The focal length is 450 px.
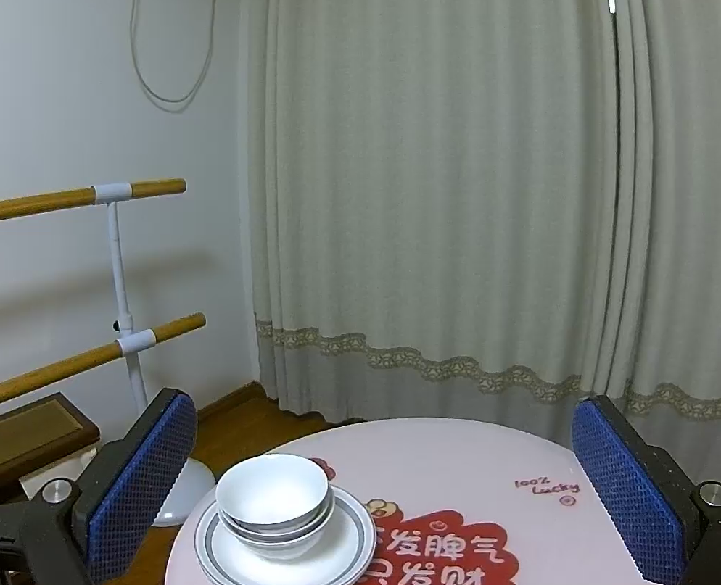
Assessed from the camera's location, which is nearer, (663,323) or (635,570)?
(635,570)

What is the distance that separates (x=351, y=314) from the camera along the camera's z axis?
5.579ft

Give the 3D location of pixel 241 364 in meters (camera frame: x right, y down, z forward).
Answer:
(-0.574, 0.349, 2.100)

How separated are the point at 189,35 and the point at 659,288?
1.946 m

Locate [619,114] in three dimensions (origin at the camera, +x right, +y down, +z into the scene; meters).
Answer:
(0.692, -0.469, 0.989)

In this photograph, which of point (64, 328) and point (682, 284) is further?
point (64, 328)

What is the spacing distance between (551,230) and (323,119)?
2.847 ft

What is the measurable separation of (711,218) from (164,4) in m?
2.057

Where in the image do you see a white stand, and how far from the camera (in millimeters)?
[122,296], 1251 millimeters

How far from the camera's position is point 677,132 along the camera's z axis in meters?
0.925

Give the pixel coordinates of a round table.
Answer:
(561, 579)

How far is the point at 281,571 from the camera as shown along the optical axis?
39.2cm

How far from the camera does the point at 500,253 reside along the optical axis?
4.244ft

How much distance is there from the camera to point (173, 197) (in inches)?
66.05

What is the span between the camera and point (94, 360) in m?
1.132

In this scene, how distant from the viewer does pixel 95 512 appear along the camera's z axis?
6.9 centimetres

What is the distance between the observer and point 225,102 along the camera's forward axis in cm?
180.2

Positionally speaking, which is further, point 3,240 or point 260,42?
point 260,42

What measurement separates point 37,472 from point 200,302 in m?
1.058
